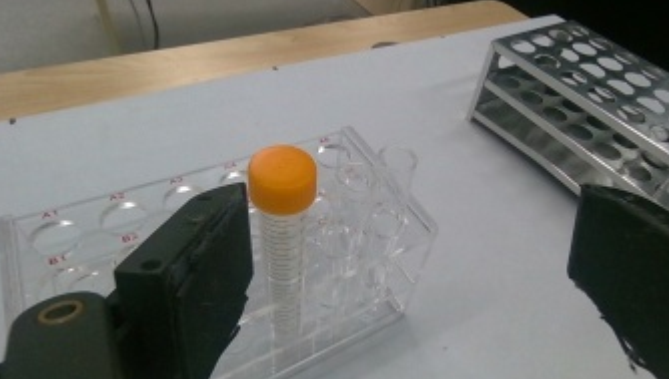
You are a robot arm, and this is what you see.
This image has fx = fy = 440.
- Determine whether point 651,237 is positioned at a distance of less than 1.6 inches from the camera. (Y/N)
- N
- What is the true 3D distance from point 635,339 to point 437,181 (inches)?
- The estimated distance from point 437,181 to point 635,339 is 9.7 inches.
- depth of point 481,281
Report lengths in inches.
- As far as I can tell, point 481,281 is 10.0 inches from the camera.
